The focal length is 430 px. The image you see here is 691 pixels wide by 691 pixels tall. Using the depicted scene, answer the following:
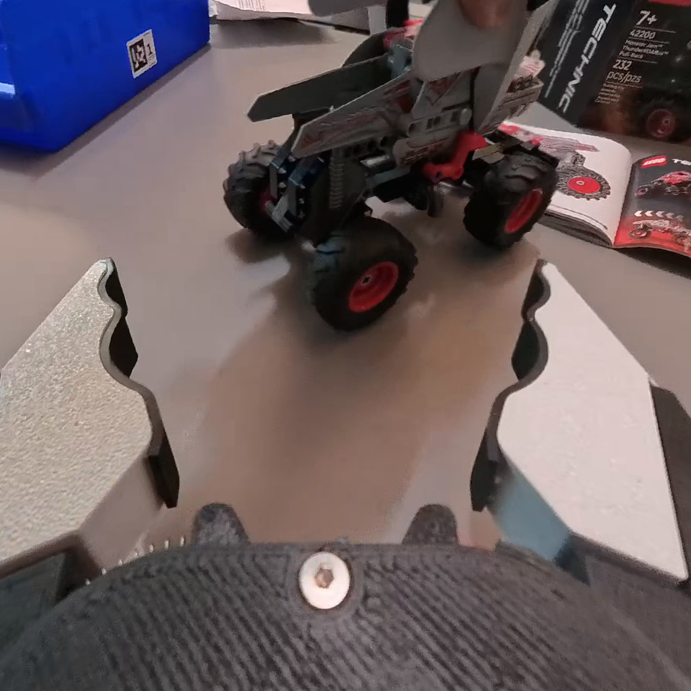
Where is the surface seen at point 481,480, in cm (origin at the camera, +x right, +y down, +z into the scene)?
(5.3, 5.1, 18.1)

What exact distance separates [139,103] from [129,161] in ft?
0.318

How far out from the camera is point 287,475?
183 millimetres

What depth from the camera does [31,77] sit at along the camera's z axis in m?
0.245

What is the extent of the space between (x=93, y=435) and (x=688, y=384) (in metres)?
0.265

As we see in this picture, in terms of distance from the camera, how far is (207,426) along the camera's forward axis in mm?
190

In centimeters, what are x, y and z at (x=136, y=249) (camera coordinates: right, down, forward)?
(-12.7, -5.9, 24.6)

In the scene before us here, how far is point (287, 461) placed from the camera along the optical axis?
0.186m

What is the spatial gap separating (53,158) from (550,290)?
0.348 m

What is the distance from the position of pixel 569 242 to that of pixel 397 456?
0.197 m

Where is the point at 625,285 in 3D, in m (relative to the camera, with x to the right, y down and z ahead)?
(0.170, -0.039, 0.266)

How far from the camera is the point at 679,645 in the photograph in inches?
2.18

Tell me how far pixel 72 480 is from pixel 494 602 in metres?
0.060

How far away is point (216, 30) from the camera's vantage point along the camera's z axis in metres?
0.463

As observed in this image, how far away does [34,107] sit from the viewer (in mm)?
257

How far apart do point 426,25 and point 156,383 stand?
0.607ft

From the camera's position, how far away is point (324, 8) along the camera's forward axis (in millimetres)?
167

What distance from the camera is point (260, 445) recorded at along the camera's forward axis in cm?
18.9
